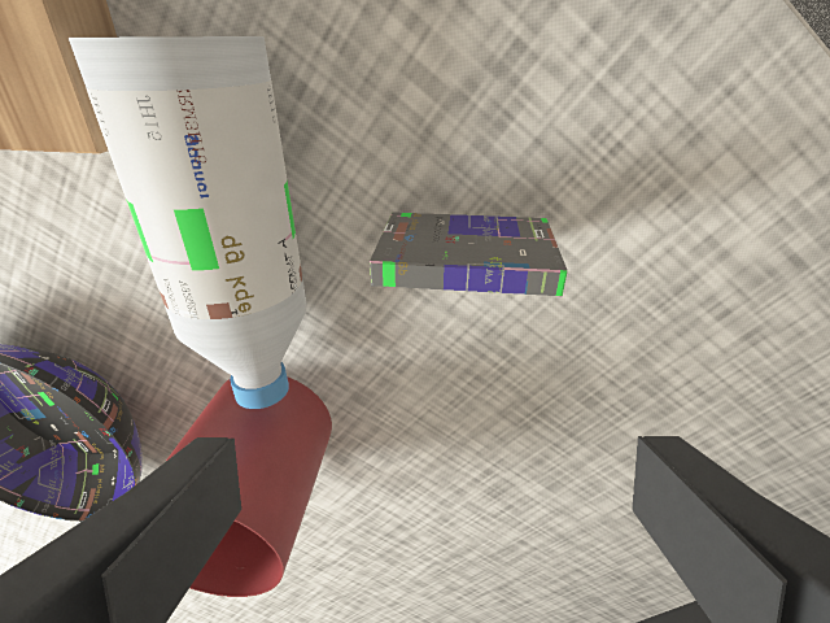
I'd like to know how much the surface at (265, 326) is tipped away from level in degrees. ~46 degrees
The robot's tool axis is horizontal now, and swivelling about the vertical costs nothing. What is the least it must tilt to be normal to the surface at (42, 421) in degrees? ~90 degrees
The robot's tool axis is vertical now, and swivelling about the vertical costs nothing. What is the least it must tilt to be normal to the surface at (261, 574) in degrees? ~90 degrees
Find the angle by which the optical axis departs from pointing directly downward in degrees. ~33 degrees
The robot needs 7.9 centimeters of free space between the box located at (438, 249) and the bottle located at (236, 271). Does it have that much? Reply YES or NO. NO
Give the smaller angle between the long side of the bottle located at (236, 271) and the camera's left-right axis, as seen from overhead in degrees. ~90 degrees
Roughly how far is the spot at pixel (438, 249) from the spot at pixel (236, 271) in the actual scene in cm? ~8.5 centimeters
